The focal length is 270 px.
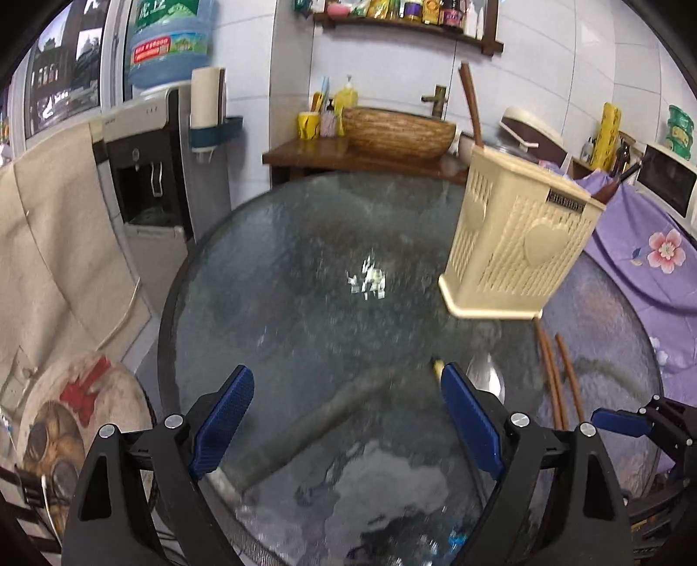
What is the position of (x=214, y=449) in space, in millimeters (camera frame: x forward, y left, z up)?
(69, 44, -52)

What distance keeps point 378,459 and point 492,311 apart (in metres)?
0.188

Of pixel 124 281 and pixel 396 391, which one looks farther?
pixel 124 281

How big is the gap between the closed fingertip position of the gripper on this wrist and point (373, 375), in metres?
0.078

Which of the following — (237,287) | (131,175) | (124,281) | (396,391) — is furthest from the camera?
(124,281)

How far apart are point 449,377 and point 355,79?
118.7 cm

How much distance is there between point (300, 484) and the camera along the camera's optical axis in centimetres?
13.4

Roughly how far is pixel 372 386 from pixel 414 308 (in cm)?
9.8

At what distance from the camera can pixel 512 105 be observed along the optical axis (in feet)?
2.551

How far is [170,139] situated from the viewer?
480 mm

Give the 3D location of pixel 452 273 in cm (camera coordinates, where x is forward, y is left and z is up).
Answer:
(26.0, -10.8, 2.0)

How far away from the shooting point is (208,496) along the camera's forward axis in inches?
4.52

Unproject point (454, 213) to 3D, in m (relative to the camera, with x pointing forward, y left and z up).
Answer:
(0.456, -0.198, 0.148)

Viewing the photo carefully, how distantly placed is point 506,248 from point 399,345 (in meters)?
0.126

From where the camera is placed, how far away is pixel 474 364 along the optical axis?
0.201 meters

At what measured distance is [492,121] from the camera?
0.858m

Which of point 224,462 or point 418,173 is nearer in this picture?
point 224,462

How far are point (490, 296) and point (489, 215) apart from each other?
89 mm

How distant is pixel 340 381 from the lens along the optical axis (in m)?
0.194

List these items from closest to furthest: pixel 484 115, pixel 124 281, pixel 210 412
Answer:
1. pixel 210 412
2. pixel 124 281
3. pixel 484 115

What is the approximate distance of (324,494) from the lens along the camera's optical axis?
13.0cm

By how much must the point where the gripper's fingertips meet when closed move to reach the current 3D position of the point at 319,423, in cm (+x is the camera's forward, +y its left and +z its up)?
(3.6, 1.9, -5.5)

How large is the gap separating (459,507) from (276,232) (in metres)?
0.360

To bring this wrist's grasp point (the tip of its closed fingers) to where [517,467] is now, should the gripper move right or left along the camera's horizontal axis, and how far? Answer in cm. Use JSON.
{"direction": "right", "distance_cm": 4.4}

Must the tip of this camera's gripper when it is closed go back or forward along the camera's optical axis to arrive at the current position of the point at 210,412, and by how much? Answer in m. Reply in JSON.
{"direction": "back", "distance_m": 0.055}

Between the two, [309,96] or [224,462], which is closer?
[224,462]

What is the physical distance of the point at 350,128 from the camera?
0.709 m
